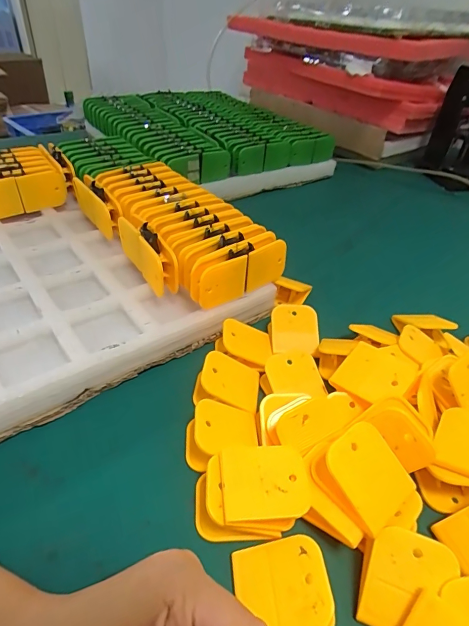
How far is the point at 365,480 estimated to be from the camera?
24.2cm

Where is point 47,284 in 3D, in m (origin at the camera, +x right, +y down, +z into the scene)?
(-0.197, -0.030, 0.412)

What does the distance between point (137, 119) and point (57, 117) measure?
16.26 inches

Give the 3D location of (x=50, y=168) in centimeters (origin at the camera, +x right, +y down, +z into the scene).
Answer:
(-24.4, -19.1, 51.8)

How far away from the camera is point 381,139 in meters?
0.787

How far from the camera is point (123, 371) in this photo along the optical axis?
342mm

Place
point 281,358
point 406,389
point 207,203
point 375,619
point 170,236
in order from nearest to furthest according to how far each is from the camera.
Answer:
1. point 375,619
2. point 406,389
3. point 281,358
4. point 170,236
5. point 207,203

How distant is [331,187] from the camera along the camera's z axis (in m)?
0.730

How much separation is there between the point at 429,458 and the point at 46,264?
1.430 ft

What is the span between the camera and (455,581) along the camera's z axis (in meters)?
0.219

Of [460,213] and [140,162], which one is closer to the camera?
[140,162]

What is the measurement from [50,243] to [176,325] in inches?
8.77

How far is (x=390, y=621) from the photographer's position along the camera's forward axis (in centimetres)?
21.9

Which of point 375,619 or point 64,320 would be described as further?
point 64,320

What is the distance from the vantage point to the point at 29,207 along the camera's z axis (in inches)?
20.38

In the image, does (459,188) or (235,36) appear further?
(235,36)

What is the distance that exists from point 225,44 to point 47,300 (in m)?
0.884

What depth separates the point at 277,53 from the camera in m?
0.921

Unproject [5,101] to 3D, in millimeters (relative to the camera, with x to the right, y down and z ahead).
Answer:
(-820, -755, 1398)

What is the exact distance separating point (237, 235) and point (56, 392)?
0.229 metres

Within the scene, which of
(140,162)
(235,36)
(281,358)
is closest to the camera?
(281,358)

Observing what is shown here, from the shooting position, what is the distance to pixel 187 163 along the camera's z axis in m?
0.594

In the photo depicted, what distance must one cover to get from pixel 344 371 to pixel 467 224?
0.567m
